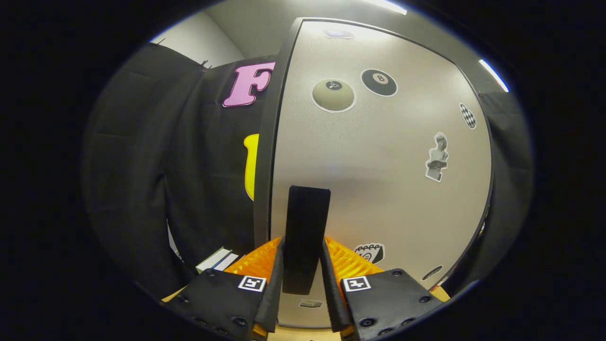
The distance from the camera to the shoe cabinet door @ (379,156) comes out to thirteen centimetres.
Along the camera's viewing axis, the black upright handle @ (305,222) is eleven centimetres out.
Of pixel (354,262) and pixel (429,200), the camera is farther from pixel (429,200).
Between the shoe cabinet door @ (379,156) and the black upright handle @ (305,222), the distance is ten centimetres.
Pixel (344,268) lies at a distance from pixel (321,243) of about four centimetres.
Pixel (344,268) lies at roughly eight centimetres from the camera.
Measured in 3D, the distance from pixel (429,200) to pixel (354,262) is twelve centimetres.
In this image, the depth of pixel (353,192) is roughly fourteen centimetres.
